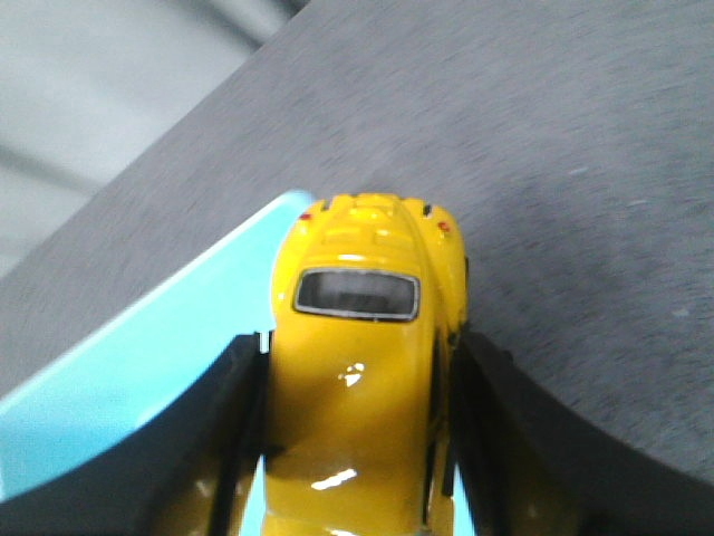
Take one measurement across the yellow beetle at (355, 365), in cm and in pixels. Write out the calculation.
Real span: about 3.7 cm
Endpoints: (271, 362), (447, 369)
Apparent span = sqrt((447 - 271)^2 + (369 - 362)^2) = 176 px
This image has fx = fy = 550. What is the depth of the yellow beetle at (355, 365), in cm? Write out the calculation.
Distance = focal length * real span / apparent span = 550 * 3.7 / 176 = 11.6 cm
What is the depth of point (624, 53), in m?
0.322
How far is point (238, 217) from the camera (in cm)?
41.0
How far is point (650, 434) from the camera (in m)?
0.263
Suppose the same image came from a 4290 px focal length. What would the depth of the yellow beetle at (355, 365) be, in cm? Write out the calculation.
Distance = focal length * real span / apparent span = 4290 * 3.7 / 176 = 90.2 cm
